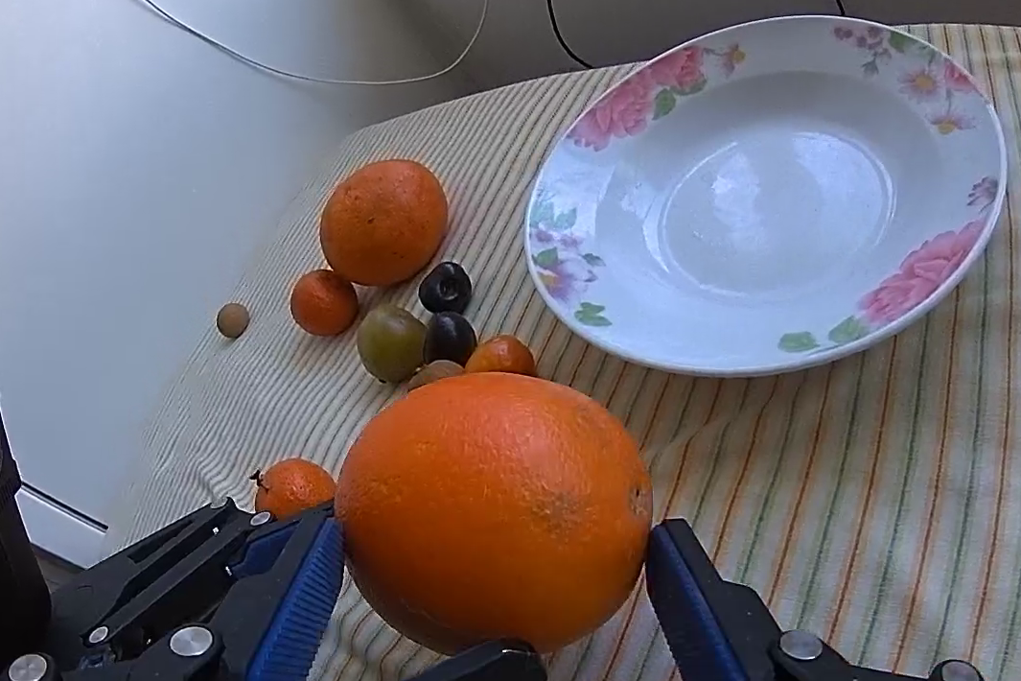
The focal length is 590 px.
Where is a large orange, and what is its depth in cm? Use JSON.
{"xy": [496, 509], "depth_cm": 10.0}
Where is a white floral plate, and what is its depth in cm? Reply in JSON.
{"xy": [769, 193], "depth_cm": 19.0}
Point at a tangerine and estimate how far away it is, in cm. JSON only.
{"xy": [294, 487], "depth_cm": 22.4}
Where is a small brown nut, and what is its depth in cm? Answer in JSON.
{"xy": [232, 319], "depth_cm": 41.5}
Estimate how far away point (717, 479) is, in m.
0.153
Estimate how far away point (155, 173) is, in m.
0.416
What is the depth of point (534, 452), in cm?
10.5
